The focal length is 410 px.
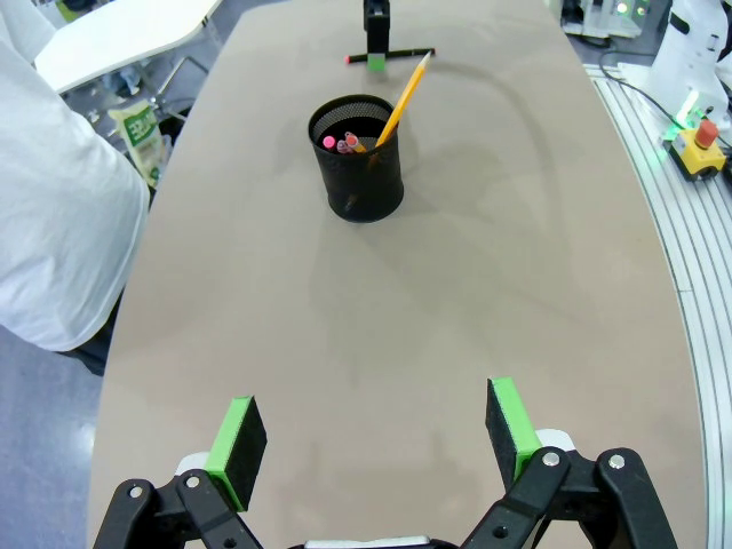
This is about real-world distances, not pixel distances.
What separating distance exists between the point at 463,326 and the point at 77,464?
1.700 m

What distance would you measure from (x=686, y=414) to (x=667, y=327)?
8.8 centimetres

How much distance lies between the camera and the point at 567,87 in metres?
0.491

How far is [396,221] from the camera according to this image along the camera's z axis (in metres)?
0.421

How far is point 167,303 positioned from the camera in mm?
410

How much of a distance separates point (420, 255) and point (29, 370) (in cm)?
204.4

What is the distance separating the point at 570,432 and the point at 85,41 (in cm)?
145.6

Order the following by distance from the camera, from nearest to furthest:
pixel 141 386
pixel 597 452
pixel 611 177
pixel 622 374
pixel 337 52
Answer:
pixel 597 452 → pixel 622 374 → pixel 141 386 → pixel 611 177 → pixel 337 52

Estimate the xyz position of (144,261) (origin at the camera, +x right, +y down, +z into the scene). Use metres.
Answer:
(-0.263, -0.024, 0.440)

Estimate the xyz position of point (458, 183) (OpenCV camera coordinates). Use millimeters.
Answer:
(97, -106, 433)

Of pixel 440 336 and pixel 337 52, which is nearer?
pixel 440 336

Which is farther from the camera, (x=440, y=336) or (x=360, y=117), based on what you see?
(x=360, y=117)

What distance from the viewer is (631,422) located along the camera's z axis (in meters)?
0.299

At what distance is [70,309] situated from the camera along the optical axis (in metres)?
0.507

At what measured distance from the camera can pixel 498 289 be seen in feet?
1.224

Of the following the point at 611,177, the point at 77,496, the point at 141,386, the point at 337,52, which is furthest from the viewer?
the point at 77,496

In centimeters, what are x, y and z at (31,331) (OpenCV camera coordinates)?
(-51.5, 7.6, 48.3)

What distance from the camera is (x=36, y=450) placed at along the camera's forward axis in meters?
1.302

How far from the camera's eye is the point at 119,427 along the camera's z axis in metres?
0.352

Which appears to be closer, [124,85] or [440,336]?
[440,336]

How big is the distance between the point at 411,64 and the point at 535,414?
48.6cm

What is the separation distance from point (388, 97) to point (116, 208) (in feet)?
1.433

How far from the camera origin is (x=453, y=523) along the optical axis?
28.6cm
